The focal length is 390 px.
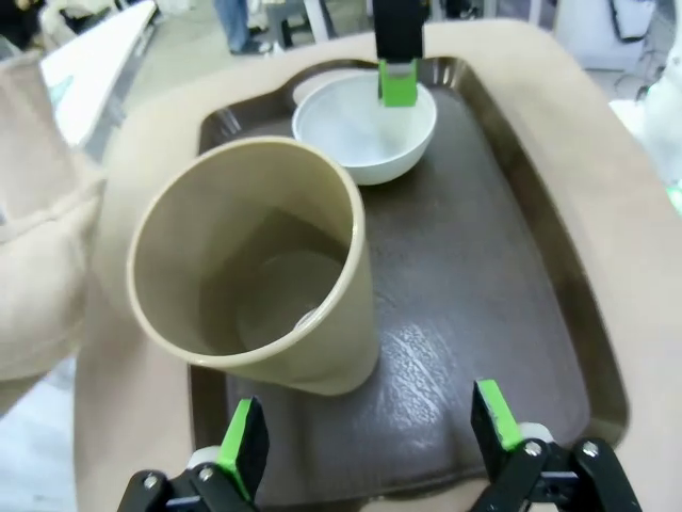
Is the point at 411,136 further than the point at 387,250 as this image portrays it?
Yes

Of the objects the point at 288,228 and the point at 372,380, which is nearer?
the point at 288,228

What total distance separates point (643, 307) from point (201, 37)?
2.78 m

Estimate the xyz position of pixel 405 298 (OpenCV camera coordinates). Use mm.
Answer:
(46, 26, 273)

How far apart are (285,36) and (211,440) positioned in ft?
6.41

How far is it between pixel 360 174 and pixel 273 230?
107 mm

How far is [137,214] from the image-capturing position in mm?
366

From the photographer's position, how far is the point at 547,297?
0.26 metres

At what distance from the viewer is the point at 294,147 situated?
0.14 metres

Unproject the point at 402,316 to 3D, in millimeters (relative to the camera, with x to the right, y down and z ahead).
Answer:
(43, 38, 267)

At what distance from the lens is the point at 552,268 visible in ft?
0.85

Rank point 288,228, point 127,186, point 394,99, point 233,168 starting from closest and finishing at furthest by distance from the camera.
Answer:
point 233,168 → point 288,228 → point 394,99 → point 127,186

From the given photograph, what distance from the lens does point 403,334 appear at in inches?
10.28

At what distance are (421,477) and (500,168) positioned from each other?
10.01 inches

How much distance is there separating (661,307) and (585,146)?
0.559 feet

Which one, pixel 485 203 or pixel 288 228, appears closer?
pixel 288 228

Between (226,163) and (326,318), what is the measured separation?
8.2cm

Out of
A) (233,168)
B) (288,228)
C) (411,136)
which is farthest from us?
(411,136)

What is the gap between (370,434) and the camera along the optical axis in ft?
0.77

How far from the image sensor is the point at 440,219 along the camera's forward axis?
298 mm

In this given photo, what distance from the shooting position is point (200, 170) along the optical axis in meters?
0.15

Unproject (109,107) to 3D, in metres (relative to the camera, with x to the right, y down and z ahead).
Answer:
(-0.495, -0.330, 0.679)

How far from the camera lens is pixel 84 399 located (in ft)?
0.92
